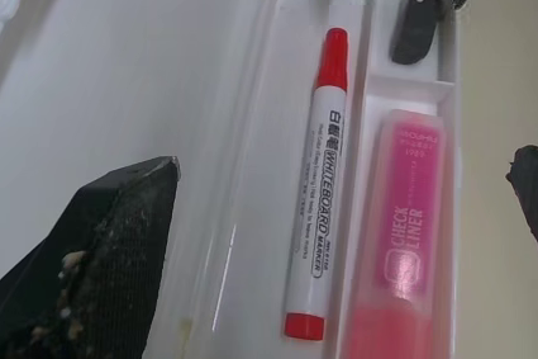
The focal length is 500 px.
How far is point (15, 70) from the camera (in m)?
0.126
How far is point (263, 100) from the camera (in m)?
0.209
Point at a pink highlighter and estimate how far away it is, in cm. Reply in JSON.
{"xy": [399, 311], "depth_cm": 16.7}
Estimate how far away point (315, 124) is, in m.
0.198
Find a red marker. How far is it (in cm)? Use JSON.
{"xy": [318, 182], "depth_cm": 18.6}
